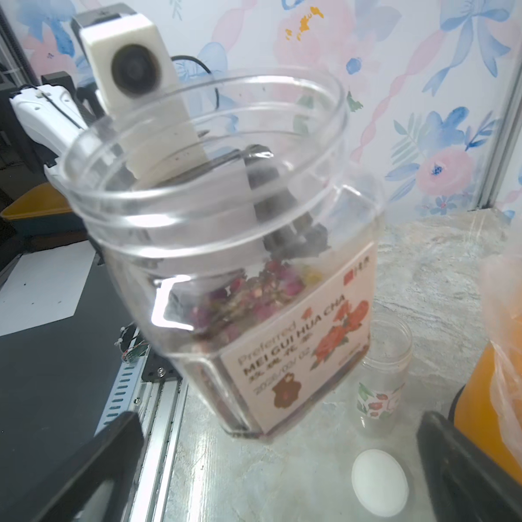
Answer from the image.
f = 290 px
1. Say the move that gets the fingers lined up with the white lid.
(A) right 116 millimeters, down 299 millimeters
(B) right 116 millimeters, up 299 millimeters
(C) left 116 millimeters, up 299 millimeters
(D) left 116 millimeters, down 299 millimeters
A
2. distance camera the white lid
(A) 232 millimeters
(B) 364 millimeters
B
